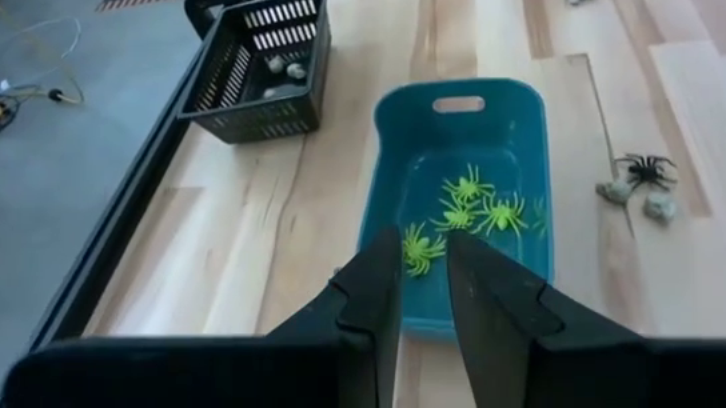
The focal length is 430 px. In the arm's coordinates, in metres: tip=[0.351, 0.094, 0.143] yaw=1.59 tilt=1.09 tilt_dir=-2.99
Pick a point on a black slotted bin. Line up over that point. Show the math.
Black slotted bin: at (267, 62)
Where the gripper would land: (480, 396)
Gap right in the image: about -0.167 m
Gap up in the image: about 0.314 m
Image right, in the arm's axes = (cos(yaw), sin(yaw)) = (cos(1.59), sin(1.59)) = (-0.019, 1.000)
Image up, in the arm's axes = (-sin(yaw), cos(yaw)) = (-1.000, -0.019)
Move = gap right * image right + gap up * image up = -0.167 * (-0.019, 1.000) + 0.314 * (-1.000, -0.019) = (-0.311, -0.173) m
New position = tip + move = (0.351, 0.094) + (-0.311, -0.173) = (0.040, -0.079) m
Distance to move = sqrt((-0.311)^2 + (-0.173)^2) = 0.356 m
Lined up to begin with (within 0.02 m)? 0.356 >= 0.02, so no
